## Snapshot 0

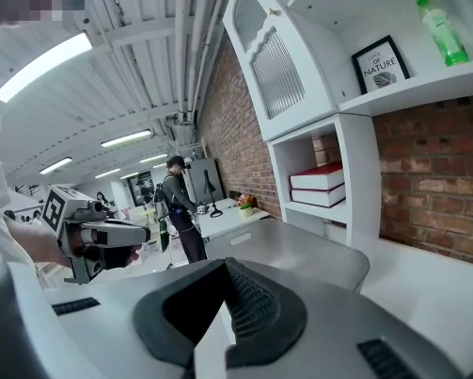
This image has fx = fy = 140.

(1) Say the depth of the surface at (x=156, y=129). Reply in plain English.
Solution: The surface at (x=156, y=129) appears at a camera distance of 3.3 m.
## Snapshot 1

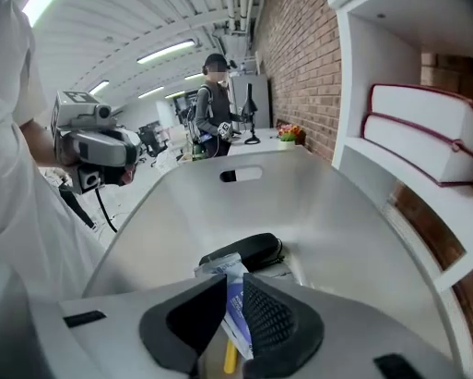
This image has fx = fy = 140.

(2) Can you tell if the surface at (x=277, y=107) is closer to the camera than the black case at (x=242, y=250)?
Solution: no
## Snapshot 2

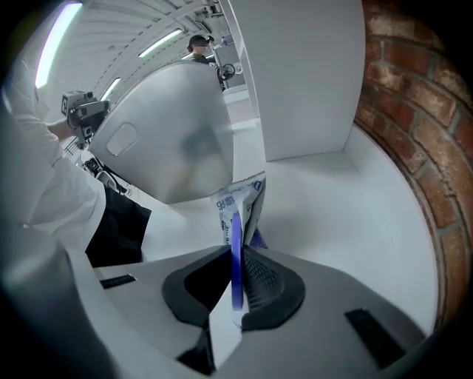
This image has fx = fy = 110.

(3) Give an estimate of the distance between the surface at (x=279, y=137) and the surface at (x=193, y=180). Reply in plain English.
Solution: A straight line from the surface at (x=279, y=137) to the surface at (x=193, y=180) would be 0.2 m long.
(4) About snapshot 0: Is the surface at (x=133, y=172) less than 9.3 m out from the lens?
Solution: yes
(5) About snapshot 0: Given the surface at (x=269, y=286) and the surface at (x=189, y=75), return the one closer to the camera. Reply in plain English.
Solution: Of the surface at (x=269, y=286) and the surface at (x=189, y=75), nearest the camera position is the surface at (x=269, y=286).
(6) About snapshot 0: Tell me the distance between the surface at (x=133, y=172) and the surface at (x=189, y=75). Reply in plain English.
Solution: Straight-line distance, the surface at (x=133, y=172) to the surface at (x=189, y=75): 3.6 m.
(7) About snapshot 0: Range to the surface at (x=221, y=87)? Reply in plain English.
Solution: The z-distance from the camera to the surface at (x=221, y=87) is 1.5 m.
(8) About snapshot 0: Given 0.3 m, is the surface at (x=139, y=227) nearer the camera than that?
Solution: yes
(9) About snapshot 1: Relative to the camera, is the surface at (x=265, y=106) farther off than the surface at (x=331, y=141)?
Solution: yes
